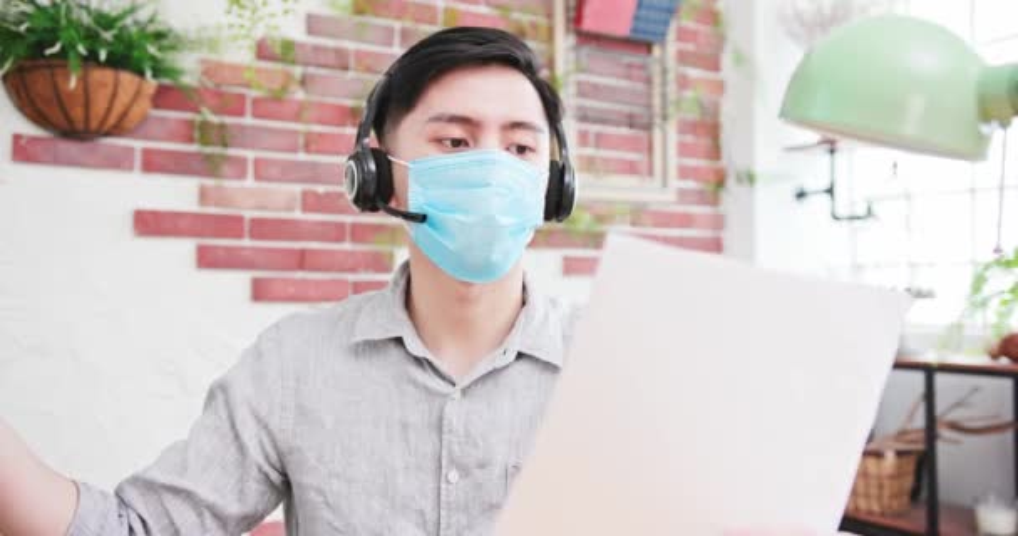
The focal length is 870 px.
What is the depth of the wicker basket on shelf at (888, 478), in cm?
244.1
